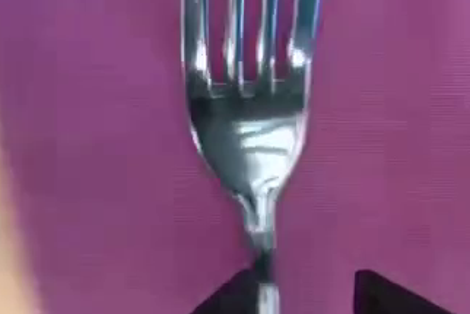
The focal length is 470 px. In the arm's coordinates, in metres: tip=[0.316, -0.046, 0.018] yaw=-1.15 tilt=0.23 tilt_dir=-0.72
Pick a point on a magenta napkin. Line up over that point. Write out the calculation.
Magenta napkin: pixel (394, 206)
Where the gripper would land: (290, 260)
Gap right in the picture ≈ 0.031 m
Gap up in the picture ≈ 0.013 m
Picture right, in the arm's axes = (cos(yaw), sin(yaw)) = (cos(-1.15), sin(-1.15)) = (0.408, -0.913)
Picture up, in the arm's axes = (-sin(yaw), cos(yaw)) = (0.913, 0.408)
Move = gap right × picture right + gap up × picture up = 0.031 × (0.408, -0.913) + 0.013 × (0.913, 0.408) = (0.025, -0.023) m
Target = tip + move = (0.316, -0.046) + (0.025, -0.023) = (0.341, -0.069) m
Length of the move = √(0.025² + (-0.023)²) = 0.034 m
Lined up to begin with (within 0.02 m)? 0.034 ≥ 0.02, so no
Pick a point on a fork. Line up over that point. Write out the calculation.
Fork: pixel (245, 113)
Where the gripper would land: (290, 260)
Gap right in the picture ≈ -0.013 m
Gap up in the picture ≈ 0.040 m
Picture right, in the arm's axes = (cos(yaw), sin(yaw)) = (cos(-1.15), sin(-1.15)) = (0.408, -0.913)
Picture up, in the arm's axes = (-sin(yaw), cos(yaw)) = (0.913, 0.408)
Move = gap right × picture right + gap up × picture up = -0.013 × (0.408, -0.913) + 0.040 × (0.913, 0.408) = (0.031, 0.028) m
Target = tip + move = (0.316, -0.046) + (0.031, 0.028) = (0.347, -0.018) m
Length of the move = √(0.031² + 0.028²) = 0.042 m
Lined up to begin with (within 0.02 m)? 0.042 ≥ 0.02, so no
